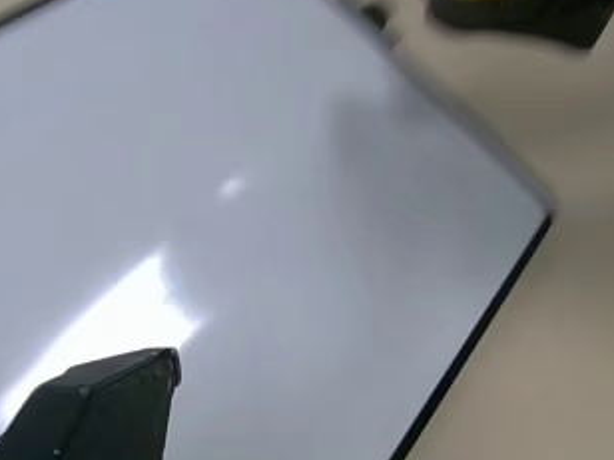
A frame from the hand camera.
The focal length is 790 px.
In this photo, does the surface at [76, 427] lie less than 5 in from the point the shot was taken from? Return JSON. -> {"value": true}
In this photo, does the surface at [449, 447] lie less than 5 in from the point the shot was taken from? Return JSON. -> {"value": false}
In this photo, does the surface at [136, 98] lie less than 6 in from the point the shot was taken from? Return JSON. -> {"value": false}
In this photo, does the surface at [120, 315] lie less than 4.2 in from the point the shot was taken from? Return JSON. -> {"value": false}
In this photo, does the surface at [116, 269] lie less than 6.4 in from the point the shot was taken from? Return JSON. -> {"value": false}
